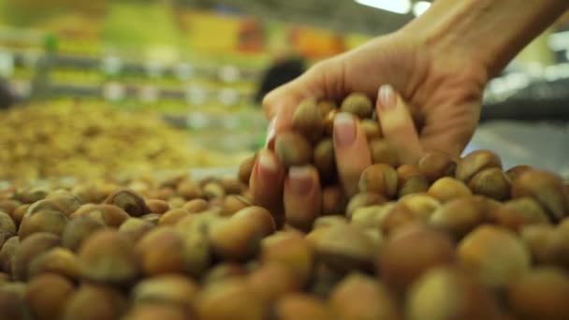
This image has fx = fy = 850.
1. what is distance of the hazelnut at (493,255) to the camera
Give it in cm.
21.9 cm
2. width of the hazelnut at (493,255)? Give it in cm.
1.9 cm
